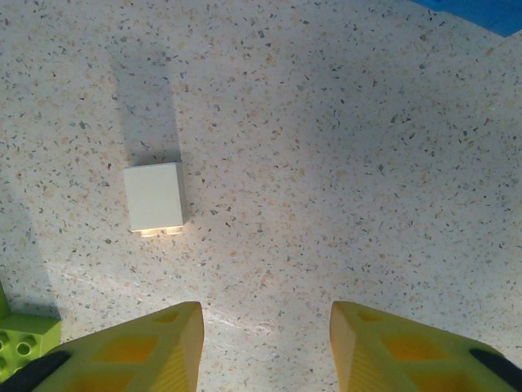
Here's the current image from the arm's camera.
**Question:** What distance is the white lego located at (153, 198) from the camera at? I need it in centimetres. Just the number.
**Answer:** 18.7

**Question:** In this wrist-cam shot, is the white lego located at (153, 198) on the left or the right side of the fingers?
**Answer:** left

